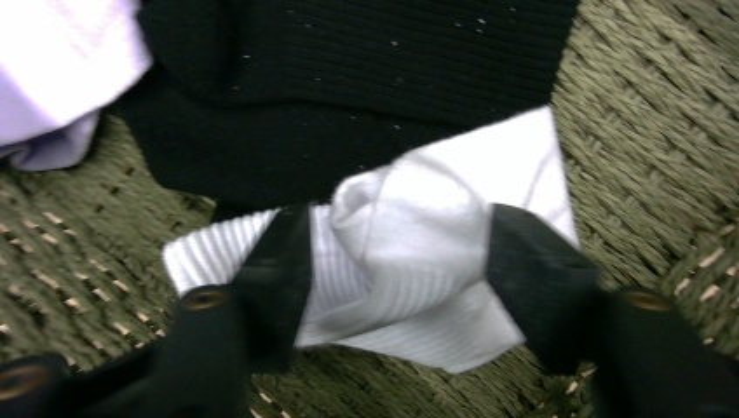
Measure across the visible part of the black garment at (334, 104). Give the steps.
Real span ≈ 15.2 cm
Endpoints: (121, 104), (541, 104)
Span in the image = 541 - 121 = 420 px
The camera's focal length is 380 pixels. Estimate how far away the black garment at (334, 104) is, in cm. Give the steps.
Depth = focal length × real span / span in the image = 380 × 15.2 / 420 = 13.8 cm
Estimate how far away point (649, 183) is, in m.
0.140
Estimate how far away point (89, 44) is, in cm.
12.9
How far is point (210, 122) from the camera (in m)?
0.138
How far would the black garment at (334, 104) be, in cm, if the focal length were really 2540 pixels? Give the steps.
Depth = focal length × real span / span in the image = 2540 × 15.2 / 420 = 91.9 cm
